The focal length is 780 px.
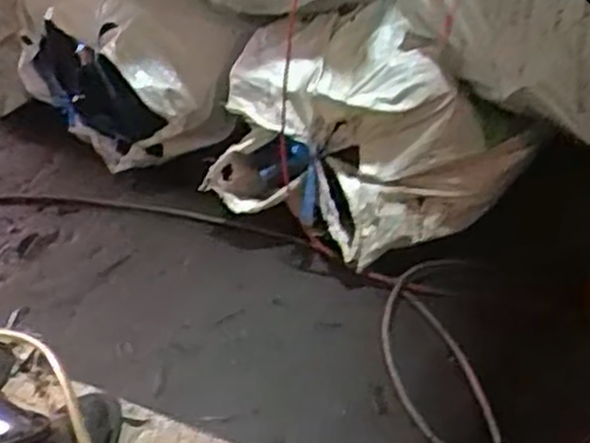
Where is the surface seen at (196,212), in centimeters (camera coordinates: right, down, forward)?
(-14.8, -1.3, 115.9)

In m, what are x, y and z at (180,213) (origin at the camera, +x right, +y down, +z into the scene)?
(-0.172, -0.012, 1.170)

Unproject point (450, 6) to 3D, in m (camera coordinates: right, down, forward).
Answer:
(0.165, -0.229, 0.833)

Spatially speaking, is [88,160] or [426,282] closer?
[426,282]

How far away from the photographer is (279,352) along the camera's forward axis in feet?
3.039

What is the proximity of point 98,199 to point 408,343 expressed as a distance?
545 mm

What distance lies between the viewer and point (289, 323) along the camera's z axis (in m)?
0.962

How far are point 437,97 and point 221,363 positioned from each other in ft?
1.329

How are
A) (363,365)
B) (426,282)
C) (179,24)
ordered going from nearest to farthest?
(363,365)
(426,282)
(179,24)

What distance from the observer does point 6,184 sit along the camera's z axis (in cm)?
128.6

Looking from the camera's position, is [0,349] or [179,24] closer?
[0,349]

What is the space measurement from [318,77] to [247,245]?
11.00 inches

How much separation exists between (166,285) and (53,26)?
434 mm

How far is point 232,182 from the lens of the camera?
107.6 cm

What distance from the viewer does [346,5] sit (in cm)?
103.6

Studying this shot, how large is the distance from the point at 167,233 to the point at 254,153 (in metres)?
0.211

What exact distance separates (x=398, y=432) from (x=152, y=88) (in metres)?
0.569

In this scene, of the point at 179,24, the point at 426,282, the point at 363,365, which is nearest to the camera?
the point at 363,365

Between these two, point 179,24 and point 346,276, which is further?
point 179,24

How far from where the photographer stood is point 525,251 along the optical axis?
1.015 meters

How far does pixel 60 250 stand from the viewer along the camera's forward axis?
1.128 meters

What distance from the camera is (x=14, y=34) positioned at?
1288 millimetres

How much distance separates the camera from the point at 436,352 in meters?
0.981
